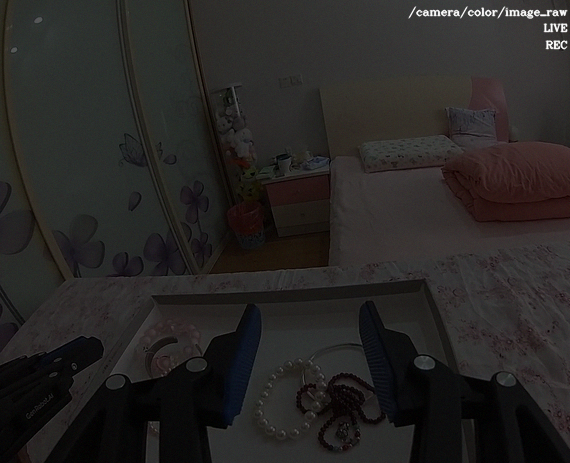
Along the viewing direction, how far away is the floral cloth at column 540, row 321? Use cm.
18.4cm

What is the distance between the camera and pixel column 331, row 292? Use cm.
27.7cm

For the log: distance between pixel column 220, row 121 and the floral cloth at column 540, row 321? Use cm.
209.6cm

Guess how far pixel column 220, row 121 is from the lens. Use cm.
193.1cm

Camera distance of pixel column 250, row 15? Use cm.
170.5cm

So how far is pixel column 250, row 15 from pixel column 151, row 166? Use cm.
140.1cm

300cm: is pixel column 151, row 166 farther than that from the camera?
No

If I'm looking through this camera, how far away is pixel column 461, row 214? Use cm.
99.1cm

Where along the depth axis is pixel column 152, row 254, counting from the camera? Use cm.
138.9cm

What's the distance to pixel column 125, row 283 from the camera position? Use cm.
44.8cm

